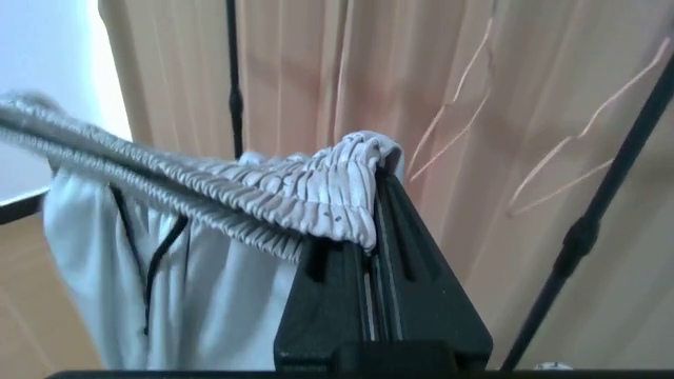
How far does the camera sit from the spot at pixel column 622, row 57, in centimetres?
62.0

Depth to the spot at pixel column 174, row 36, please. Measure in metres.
1.185

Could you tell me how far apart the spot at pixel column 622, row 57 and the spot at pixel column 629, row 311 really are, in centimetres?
59.8

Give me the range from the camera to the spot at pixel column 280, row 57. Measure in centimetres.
99.0

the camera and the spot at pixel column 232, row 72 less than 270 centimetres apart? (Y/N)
Y

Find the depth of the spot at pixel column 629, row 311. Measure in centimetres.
81.8

